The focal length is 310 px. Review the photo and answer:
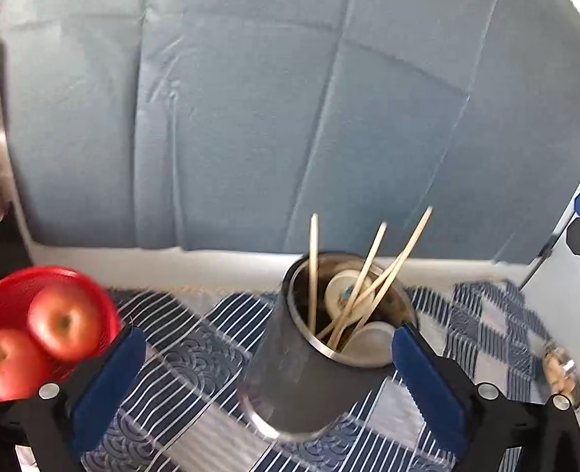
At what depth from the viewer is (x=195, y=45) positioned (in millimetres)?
246

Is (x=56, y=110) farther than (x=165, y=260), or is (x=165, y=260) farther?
(x=165, y=260)

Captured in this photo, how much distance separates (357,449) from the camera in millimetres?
262

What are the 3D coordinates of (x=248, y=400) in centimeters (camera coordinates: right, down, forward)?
(-3.8, 16.2, 26.9)

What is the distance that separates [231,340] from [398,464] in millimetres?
244

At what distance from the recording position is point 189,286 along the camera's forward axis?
0.374 m

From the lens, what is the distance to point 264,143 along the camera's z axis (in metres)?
0.333

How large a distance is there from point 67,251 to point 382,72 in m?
0.476

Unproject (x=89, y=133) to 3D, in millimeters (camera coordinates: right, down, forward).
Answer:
(-218, -115, 273)

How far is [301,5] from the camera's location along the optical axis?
0.240 meters

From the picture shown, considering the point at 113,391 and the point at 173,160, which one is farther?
the point at 173,160

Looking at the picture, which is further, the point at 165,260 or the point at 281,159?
the point at 165,260

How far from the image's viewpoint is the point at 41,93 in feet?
0.729

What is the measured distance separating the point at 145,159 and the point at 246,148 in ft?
0.380

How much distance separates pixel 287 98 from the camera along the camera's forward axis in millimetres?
303

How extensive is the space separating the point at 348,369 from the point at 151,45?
0.320 meters

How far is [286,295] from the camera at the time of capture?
19.6cm
